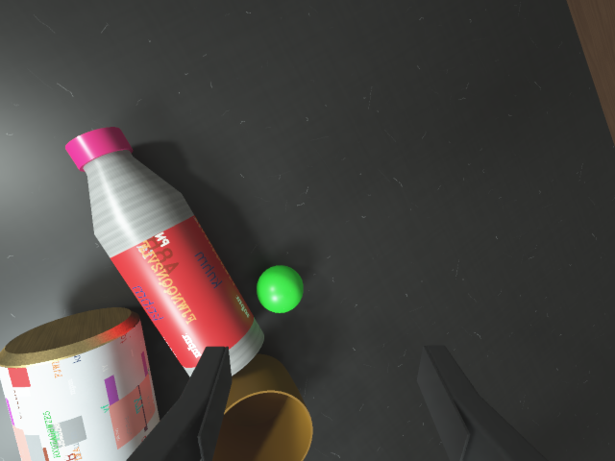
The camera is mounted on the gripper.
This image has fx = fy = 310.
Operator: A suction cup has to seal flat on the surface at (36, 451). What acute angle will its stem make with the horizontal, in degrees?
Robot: 65°
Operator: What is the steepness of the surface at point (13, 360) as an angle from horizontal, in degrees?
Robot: 52°
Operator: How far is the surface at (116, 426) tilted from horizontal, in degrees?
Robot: 39°
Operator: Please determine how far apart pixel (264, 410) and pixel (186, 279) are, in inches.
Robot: 6 inches
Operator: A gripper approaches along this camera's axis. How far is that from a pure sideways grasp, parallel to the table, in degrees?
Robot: 74°
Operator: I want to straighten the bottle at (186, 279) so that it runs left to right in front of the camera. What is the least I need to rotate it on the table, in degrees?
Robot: 63°
